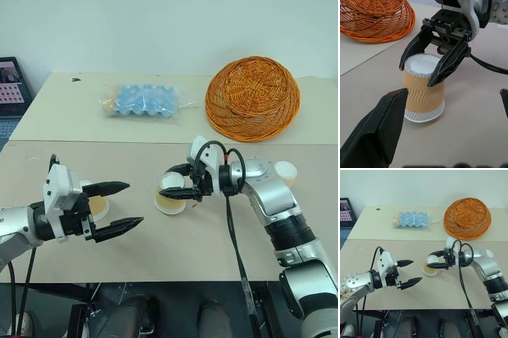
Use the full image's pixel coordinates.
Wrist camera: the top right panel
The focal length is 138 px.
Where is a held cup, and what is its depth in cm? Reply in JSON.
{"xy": [423, 91], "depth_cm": 18.8}
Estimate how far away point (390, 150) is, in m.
0.069
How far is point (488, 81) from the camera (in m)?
0.315
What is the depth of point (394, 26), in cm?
42.5
